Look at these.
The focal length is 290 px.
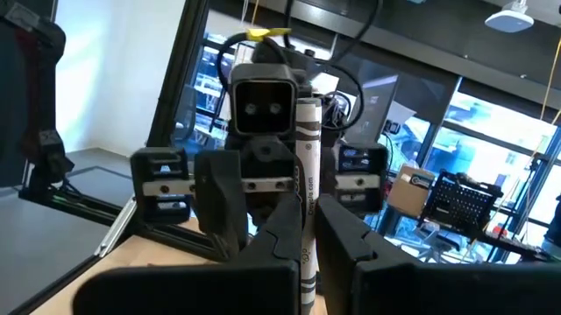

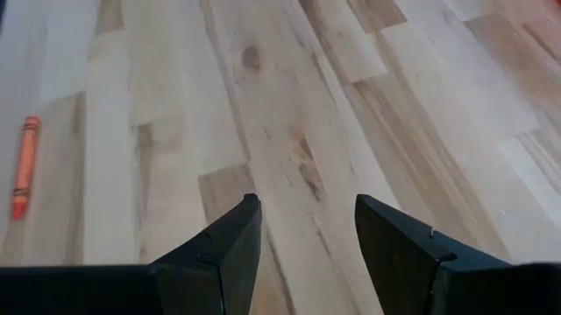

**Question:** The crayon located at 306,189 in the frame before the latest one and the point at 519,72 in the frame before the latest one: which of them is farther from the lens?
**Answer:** point at 519,72 in the frame before the latest one

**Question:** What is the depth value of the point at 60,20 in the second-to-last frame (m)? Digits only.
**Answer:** 2.44

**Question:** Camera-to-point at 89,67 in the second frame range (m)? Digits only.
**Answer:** 0.27

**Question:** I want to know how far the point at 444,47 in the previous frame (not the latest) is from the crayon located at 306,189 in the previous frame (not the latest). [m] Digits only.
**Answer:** 4.04

